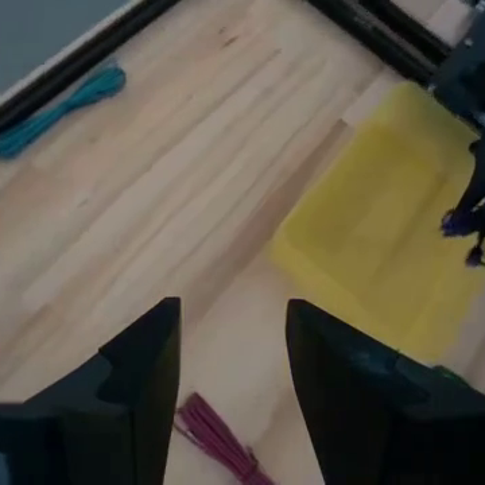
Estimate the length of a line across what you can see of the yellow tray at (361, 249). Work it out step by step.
Actual size ≈ 21.4 cm
Opposite edges: (331, 167), (480, 286)
Apparent size = sqrt((480 - 331)^2 + (286 - 167)^2) = 191 px
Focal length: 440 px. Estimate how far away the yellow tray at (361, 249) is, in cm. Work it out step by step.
Distance = focal length * actual size / apparent size = 440 * 21.4 / 191 = 49.3 cm
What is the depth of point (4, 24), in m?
1.449
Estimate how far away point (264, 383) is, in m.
0.419
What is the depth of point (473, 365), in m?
0.460
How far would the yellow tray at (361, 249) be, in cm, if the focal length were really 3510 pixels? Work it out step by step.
Distance = focal length * actual size / apparent size = 3510 * 21.4 / 191 = 393.3 cm
